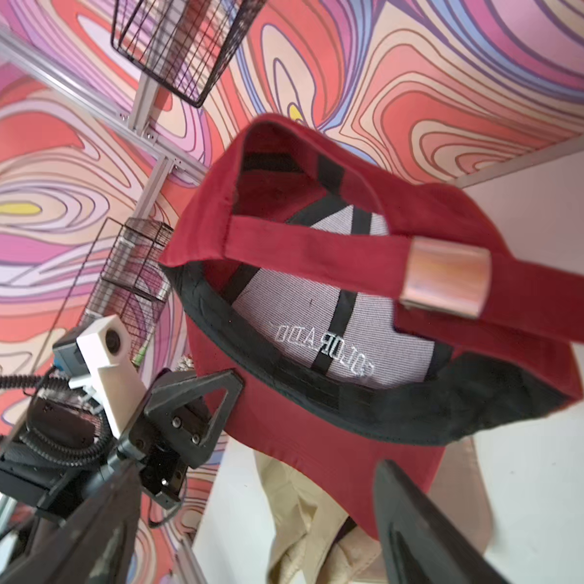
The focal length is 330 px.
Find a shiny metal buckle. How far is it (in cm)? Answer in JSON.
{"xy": [445, 277], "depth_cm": 9.0}
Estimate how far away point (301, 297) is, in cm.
24.6
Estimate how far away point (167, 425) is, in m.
0.27
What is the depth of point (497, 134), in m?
0.44
